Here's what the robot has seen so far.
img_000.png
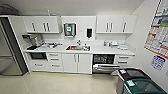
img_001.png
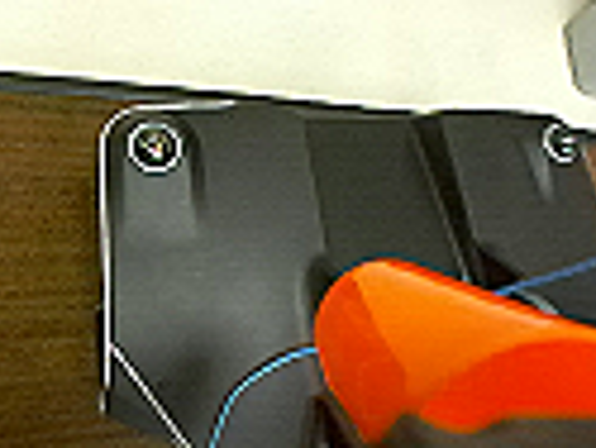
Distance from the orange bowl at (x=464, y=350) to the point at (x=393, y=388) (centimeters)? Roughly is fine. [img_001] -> 2 cm
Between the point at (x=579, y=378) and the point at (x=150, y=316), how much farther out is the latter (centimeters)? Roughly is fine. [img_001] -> 29 cm
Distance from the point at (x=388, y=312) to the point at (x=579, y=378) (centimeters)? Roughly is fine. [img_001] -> 5 cm
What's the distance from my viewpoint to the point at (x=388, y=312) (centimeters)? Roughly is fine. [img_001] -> 15 cm
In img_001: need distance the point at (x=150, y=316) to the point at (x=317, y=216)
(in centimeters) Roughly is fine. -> 20 cm
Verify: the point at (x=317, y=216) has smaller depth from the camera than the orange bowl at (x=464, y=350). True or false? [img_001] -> False
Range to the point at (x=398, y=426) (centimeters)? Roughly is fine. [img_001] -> 10 cm
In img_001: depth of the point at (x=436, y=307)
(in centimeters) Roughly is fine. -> 14 cm
